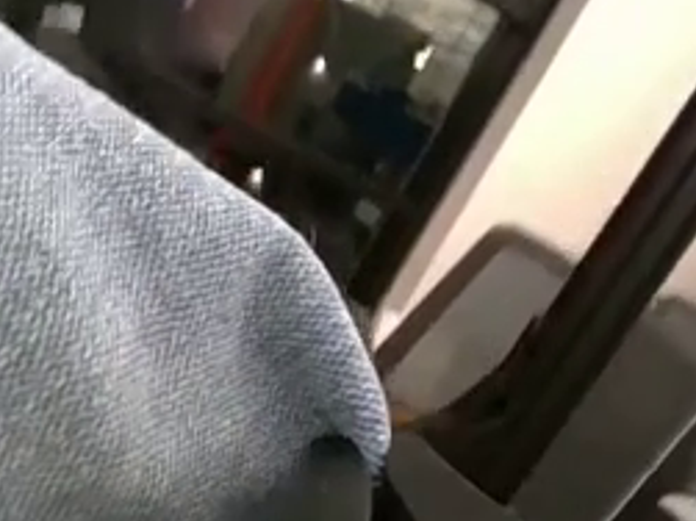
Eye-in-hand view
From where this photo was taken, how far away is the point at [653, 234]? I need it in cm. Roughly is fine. 48 centimetres.
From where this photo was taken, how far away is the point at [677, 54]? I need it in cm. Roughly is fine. 310 centimetres.
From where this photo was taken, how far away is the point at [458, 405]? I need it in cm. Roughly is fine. 52 centimetres.
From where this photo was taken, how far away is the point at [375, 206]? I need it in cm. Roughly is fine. 369 centimetres.
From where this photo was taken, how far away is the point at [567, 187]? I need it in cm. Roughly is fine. 329 centimetres.
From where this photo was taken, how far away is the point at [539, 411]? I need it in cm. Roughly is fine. 50 centimetres.
